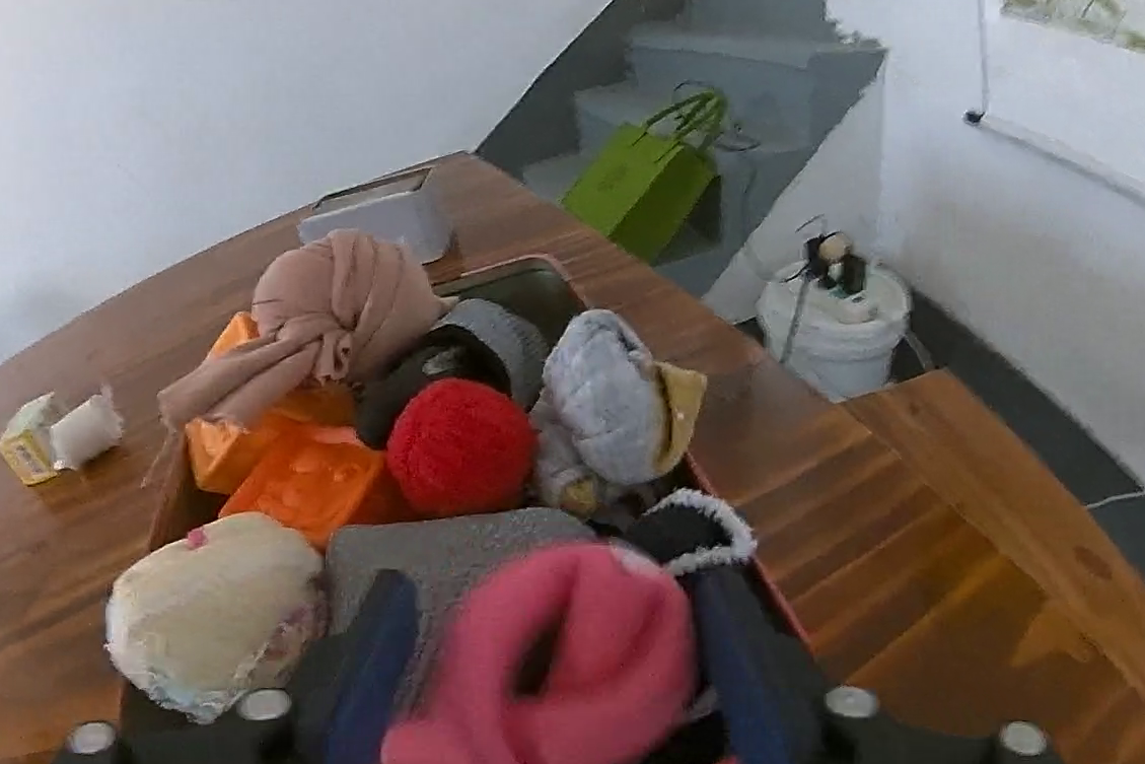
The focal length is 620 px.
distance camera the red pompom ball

The red pompom ball sits about 163 mm away.

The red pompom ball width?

Roughly 41 mm.

